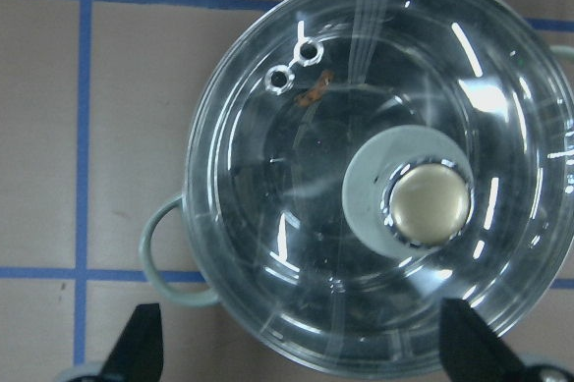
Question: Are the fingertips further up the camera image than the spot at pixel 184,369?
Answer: yes

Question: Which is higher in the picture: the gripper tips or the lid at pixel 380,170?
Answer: the lid at pixel 380,170

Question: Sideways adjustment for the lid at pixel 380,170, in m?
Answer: 0.048m to the right

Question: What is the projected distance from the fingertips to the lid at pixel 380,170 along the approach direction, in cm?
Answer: 7.6cm

